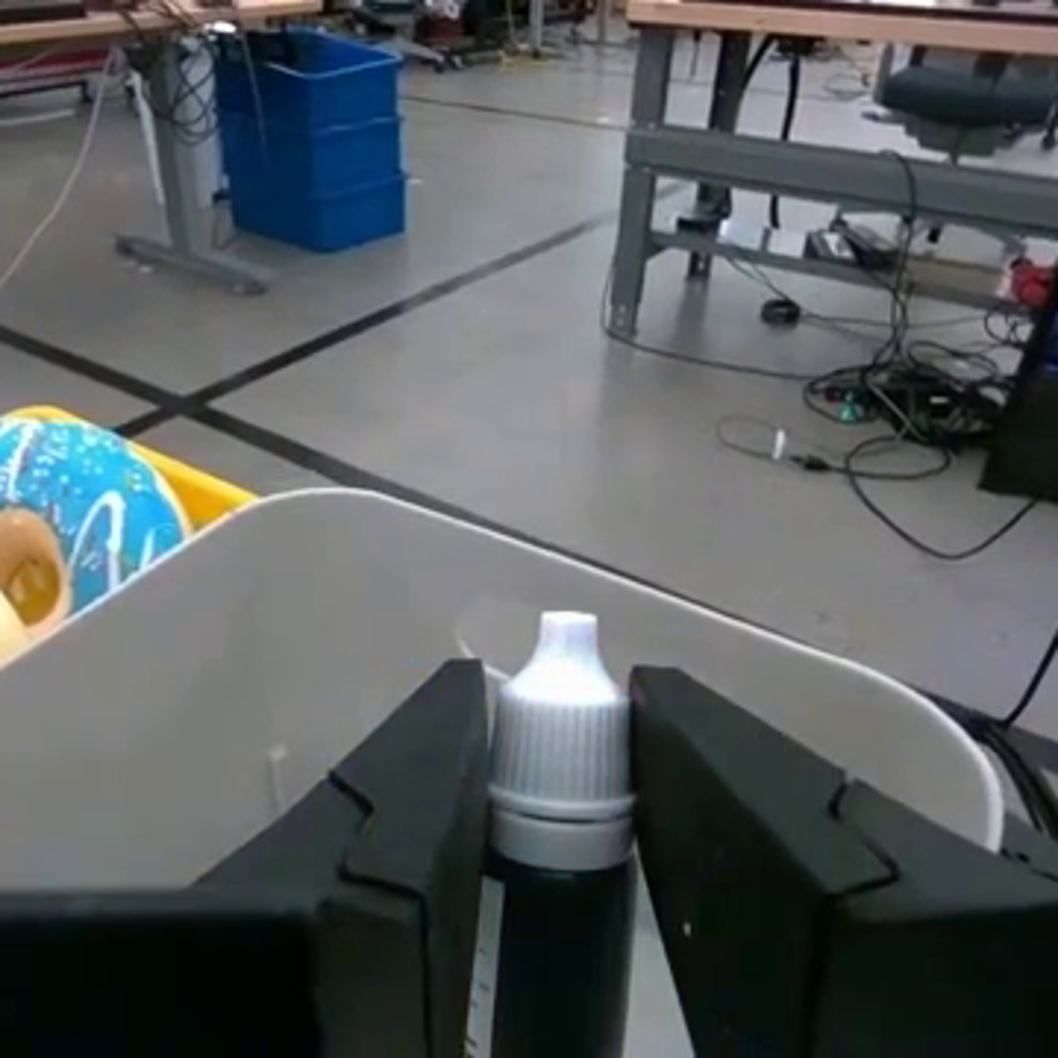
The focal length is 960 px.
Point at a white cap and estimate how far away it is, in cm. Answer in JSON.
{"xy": [562, 715], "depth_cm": 9.7}
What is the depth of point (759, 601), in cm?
166.2
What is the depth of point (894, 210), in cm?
217.7
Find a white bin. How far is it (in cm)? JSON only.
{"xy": [119, 759], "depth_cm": 17.3}
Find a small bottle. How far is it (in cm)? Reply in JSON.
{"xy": [556, 877], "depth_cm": 9.5}
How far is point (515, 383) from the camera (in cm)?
235.6
